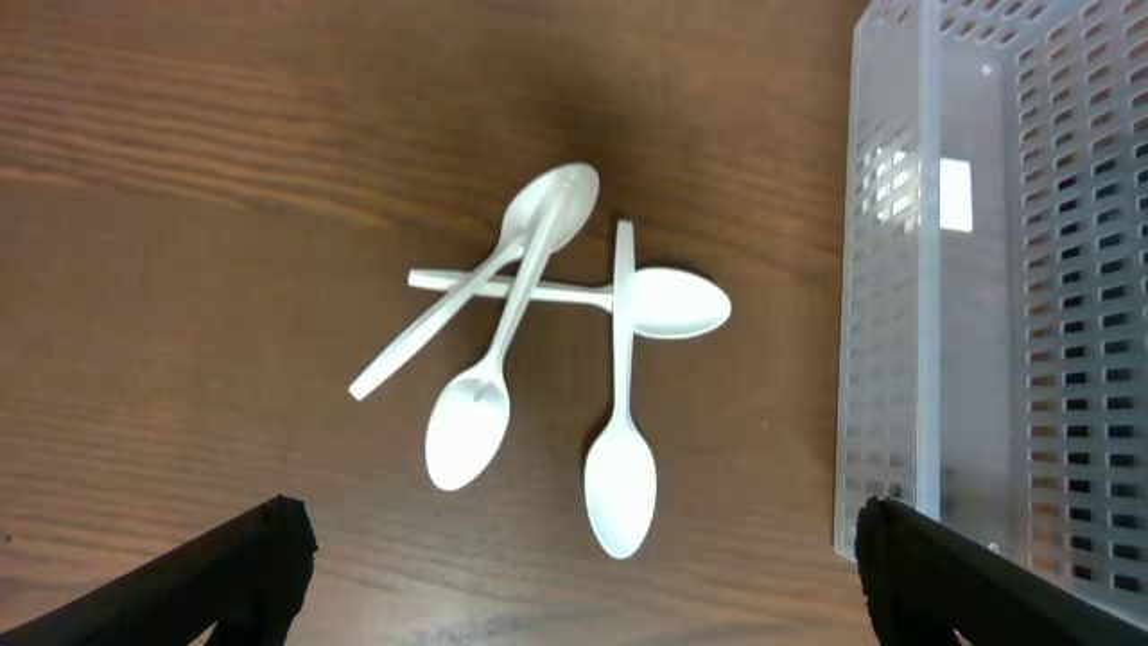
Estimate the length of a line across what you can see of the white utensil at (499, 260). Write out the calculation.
True span ~ 16.7 cm
Edges: (361, 399), (590, 169)
Span in pixels = sqrt((590 - 361)**2 + (399 - 169)**2) = 325 px
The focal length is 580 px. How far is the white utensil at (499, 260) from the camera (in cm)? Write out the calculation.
Distance from the camera = focal length * true span / span in pixels = 580 * 16.7 / 325 = 29.8 cm
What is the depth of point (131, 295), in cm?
29.1
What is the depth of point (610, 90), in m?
0.339
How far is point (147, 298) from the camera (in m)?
0.292
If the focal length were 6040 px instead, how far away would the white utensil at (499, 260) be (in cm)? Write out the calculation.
Distance from the camera = focal length * true span / span in pixels = 6040 * 16.7 / 325 = 310.4 cm
